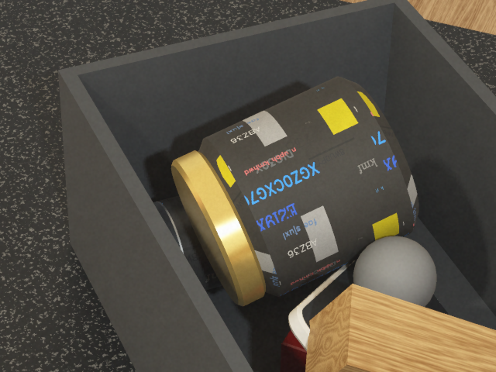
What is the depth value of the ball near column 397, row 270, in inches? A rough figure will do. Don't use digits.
twenty-nine inches
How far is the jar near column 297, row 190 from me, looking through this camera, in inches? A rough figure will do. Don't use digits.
twenty-nine inches
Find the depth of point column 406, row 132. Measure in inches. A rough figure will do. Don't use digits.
thirty-five inches
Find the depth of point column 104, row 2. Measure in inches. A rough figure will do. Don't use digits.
forty-three inches
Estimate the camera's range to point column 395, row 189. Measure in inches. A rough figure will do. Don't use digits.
twenty-nine inches
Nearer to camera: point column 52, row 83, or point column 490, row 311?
point column 490, row 311
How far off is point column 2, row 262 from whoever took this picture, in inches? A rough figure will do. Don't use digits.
thirty-five inches
